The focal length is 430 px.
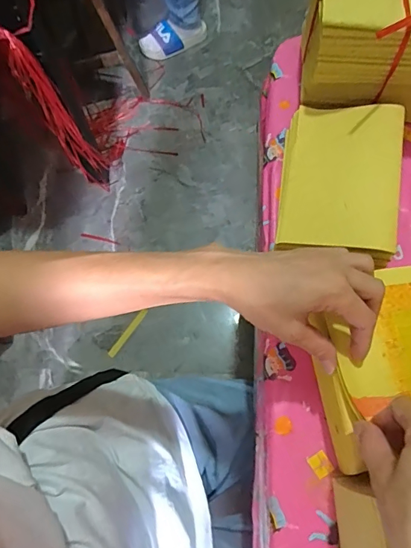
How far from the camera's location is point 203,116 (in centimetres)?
140.4

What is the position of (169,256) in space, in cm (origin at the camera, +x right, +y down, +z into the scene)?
(-2.7, -1.3, 33.0)

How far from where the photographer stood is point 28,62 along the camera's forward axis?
872 mm

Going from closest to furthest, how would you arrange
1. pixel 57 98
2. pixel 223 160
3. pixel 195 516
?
pixel 195 516, pixel 57 98, pixel 223 160

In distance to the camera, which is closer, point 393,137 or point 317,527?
point 317,527

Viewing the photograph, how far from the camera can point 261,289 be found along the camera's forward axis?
0.309 m

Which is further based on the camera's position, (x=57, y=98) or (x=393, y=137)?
(x=57, y=98)

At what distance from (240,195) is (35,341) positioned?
708 mm

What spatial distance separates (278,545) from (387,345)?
0.655 ft

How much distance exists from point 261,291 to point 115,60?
4.064 feet

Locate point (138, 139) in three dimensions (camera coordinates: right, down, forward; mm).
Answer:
(-206, -424, 1375)

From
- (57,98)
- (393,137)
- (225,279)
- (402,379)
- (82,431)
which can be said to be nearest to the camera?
(225,279)

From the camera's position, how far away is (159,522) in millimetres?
497

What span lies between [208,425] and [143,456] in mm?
93

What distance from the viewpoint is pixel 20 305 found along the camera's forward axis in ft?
1.084

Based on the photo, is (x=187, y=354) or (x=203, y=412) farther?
(x=187, y=354)

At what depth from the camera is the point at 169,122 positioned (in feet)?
4.532

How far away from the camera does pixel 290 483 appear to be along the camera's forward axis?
0.385m

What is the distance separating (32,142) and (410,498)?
141.8 centimetres

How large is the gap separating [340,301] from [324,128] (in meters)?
0.233

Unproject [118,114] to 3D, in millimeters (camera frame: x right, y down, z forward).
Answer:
(-272, -504, 1388)

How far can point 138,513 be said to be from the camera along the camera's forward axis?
1.583ft

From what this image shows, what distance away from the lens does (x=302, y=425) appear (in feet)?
1.316
